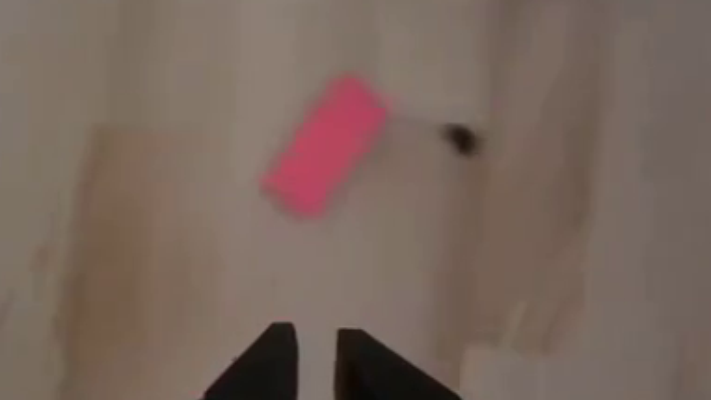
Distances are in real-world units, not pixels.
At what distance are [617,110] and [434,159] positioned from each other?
0.268 ft

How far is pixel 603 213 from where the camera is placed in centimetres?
25.3

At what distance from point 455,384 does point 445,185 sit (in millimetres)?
74

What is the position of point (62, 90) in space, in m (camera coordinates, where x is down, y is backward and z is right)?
(-0.035, -0.182, -0.092)

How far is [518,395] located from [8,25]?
8.68 inches

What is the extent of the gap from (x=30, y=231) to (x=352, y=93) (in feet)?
0.385

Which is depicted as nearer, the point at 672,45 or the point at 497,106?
the point at 497,106

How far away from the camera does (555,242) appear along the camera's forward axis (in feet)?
0.801

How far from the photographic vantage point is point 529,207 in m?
0.241

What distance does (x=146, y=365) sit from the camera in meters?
0.185

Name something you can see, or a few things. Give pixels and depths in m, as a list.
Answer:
- pink eraser (324, 142): 0.213 m

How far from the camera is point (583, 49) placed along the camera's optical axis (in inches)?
9.96

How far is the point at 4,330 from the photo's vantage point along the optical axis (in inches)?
6.70

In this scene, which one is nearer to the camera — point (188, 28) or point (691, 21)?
point (188, 28)

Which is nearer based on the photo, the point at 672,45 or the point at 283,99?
the point at 283,99

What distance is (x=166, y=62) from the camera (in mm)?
195

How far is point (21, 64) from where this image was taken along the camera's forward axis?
17.8 cm

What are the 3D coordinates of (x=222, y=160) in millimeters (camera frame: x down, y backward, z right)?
(-13, -199, -45)
